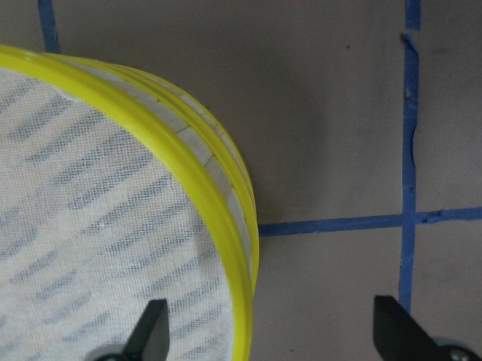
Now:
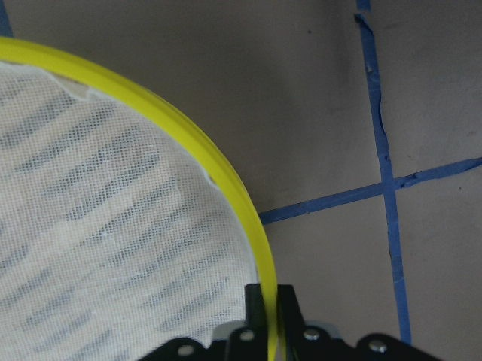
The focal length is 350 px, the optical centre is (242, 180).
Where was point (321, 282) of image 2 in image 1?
[320, 303]
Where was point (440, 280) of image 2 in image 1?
[449, 325]
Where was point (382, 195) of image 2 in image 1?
[400, 228]
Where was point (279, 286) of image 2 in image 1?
on the gripper
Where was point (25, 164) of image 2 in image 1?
[34, 155]
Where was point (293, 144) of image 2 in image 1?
[313, 160]
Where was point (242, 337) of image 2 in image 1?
on the gripper
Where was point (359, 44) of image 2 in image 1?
[401, 67]
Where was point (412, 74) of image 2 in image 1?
[455, 106]
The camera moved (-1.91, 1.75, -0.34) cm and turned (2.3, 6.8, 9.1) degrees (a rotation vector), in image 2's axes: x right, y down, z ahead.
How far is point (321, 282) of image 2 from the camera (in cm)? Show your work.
Match in image 1: (320, 303)
Lens distortion: small
With the camera's turn undone = (320, 303) rotated by (-2.3, -6.8, -9.1) degrees = (298, 305)
Disparity in x = 298 - 321 = -23 px
Pixels from centre = 298 - 242 = 56 px
Depth = (focal length × move right - pixels from centre × move ahead) / disparity = (350 × (-1.91) - 56 × (-0.34)) / (-23) = (-668.5 - (-19.04)) / (-23) = -649.46 / (-23) = 28.2 cm
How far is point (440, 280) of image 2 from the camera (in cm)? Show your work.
Match in image 1: (449, 325)
Lens distortion: small
With the camera's turn undone = (449, 325) rotated by (-2.3, -6.8, -9.1) degrees = (419, 302)
Disparity in y = 302 - 280 = 22 px
Pixels from centre = 302 - 180 = 122 px
Depth = (focal length × move down - pixels from centre × move ahead) / disparity = (350 × 1.75 - 122 × (-0.34)) / 22 = (612.5 - (-41.48)) / 22 = 653.98 / 22 = 29.7 cm
